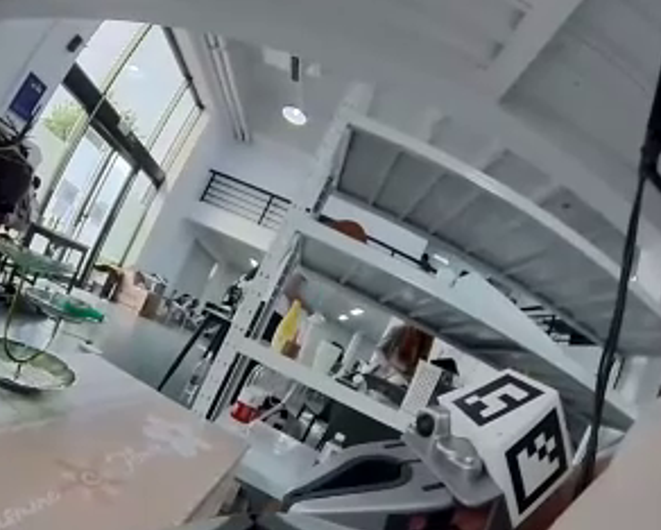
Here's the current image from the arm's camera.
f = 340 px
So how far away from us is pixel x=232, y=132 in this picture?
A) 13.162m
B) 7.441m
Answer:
B) 7.441m
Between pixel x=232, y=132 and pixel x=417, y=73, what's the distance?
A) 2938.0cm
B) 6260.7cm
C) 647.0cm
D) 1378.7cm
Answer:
C) 647.0cm
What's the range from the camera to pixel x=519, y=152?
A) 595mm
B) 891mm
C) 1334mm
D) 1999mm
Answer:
D) 1999mm
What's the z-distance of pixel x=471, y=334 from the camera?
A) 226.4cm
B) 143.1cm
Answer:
B) 143.1cm
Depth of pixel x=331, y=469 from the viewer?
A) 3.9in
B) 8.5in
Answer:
B) 8.5in
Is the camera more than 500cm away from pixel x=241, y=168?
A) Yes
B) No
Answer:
A) Yes
